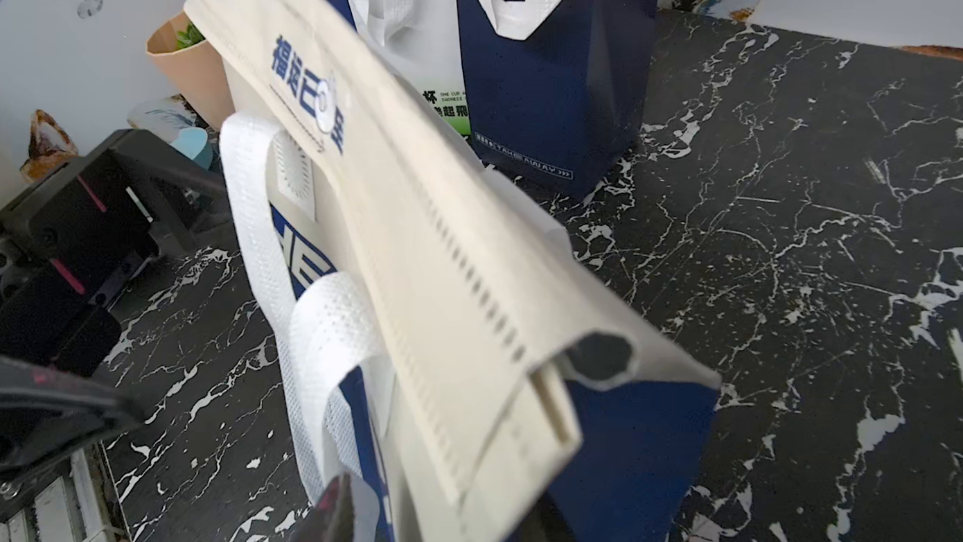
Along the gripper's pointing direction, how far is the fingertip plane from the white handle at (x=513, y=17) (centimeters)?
Roughly 26.5 cm.
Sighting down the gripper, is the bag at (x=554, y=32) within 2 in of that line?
no
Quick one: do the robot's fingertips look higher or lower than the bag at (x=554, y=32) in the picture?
In the picture, the robot's fingertips appear lower than the bag at (x=554, y=32).
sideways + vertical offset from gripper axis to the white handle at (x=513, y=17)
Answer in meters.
Go 0.047 m to the right and 0.070 m up.
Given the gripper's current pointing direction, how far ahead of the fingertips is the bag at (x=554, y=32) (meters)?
About 0.268 m.
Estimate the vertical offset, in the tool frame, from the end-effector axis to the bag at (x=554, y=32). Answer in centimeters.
The gripper's vertical error to the bag at (x=554, y=32), expressed in its own frame, is 6.2 cm up.
